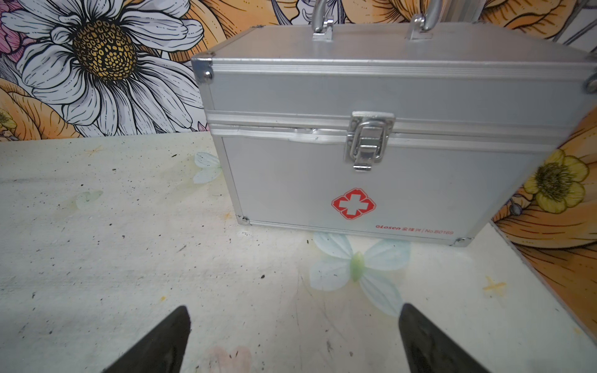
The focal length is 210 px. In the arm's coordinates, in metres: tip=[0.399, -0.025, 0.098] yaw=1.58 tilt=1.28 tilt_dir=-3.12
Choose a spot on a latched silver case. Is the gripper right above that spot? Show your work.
Latched silver case: at (372, 180)
Spot straight below the gripper: (298, 362)
Error right in the picture ≈ 0.064 m
Error up in the picture ≈ 0.098 m
Picture right, in the arm's axes = (cos(yaw), sin(yaw)) = (cos(1.58), sin(1.58)) = (-0.009, 1.000)
Picture up, in the arm's axes = (-sin(yaw), cos(yaw)) = (-1.000, -0.009)
Move = error right × picture right + error up × picture up = 0.064 × (-0.009, 1.000) + 0.098 × (-1.000, -0.009) = (-0.099, 0.063) m
New position = tip + move = (0.399, -0.025) + (-0.099, 0.063) = (0.300, 0.038) m
Distance to move = √((-0.099)² + 0.063²) = 0.117 m
Lined up (within 0.02 m)? 0.117 ≥ 0.02, so no
